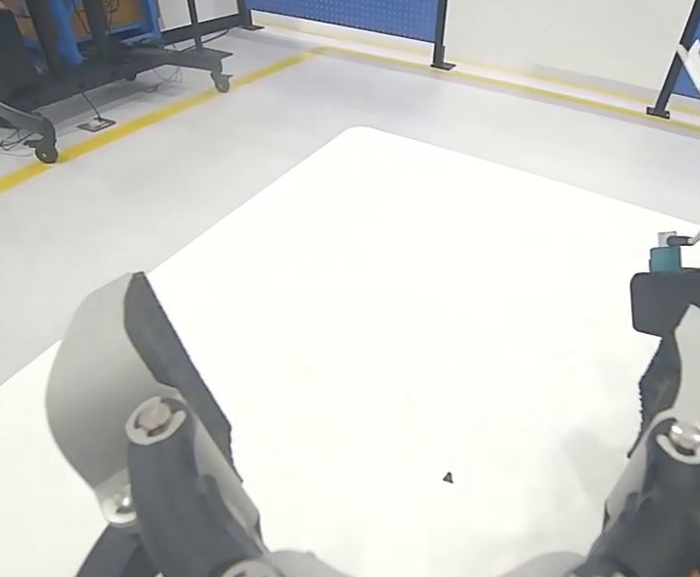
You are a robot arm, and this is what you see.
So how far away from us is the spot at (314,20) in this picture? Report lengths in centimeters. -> approximately 334.0 centimeters
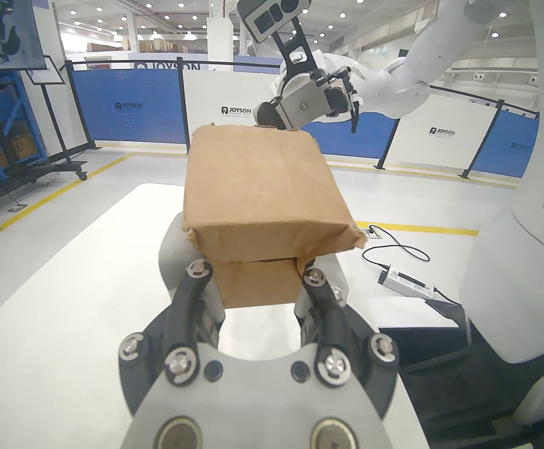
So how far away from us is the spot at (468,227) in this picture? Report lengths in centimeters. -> approximately 180.6 centimeters
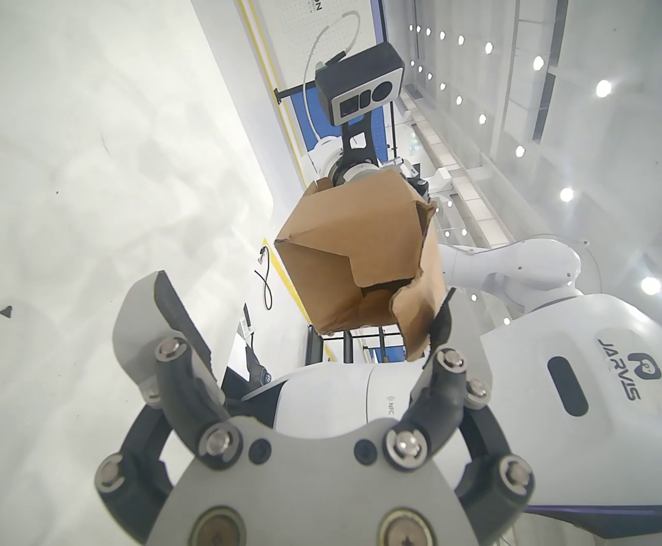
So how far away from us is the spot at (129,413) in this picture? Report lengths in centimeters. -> approximately 22.2 centimeters
